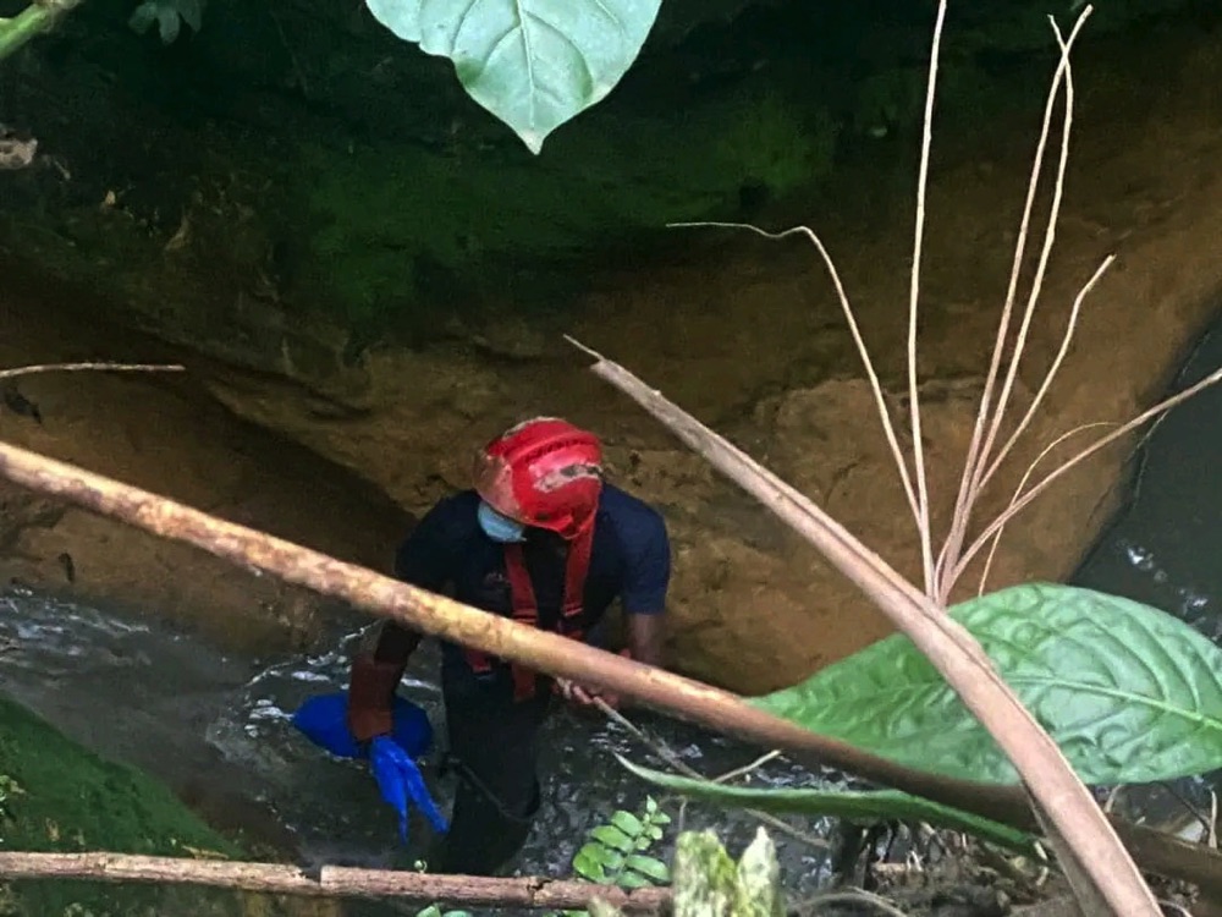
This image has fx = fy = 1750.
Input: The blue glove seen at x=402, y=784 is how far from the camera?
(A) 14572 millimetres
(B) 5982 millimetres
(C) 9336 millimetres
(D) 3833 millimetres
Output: D
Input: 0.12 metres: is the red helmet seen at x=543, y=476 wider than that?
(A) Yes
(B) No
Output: A
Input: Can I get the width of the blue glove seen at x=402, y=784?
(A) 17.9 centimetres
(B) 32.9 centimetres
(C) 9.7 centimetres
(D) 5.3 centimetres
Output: C
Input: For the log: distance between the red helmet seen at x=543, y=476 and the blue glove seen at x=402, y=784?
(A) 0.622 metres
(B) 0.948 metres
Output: B
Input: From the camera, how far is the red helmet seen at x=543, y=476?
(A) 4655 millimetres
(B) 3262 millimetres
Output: B
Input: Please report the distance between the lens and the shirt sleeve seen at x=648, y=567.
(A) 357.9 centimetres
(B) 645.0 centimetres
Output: A
